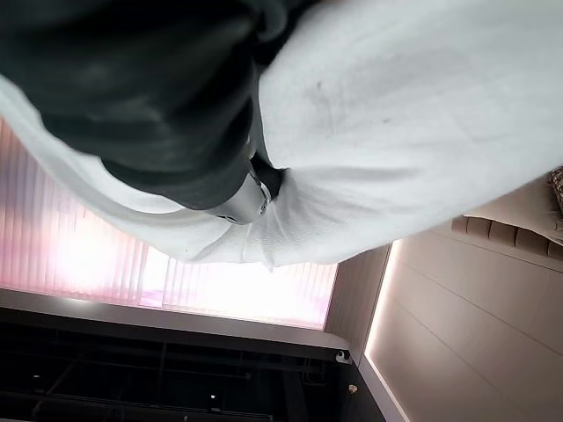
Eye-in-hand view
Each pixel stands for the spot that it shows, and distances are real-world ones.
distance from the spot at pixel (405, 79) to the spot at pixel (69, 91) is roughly 89 millimeters
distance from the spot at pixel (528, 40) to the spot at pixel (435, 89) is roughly 25 millimeters
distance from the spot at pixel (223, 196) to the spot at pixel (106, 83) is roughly 49 millimeters
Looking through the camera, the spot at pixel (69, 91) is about 65 millimeters away.
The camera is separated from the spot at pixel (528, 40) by 73 millimeters.
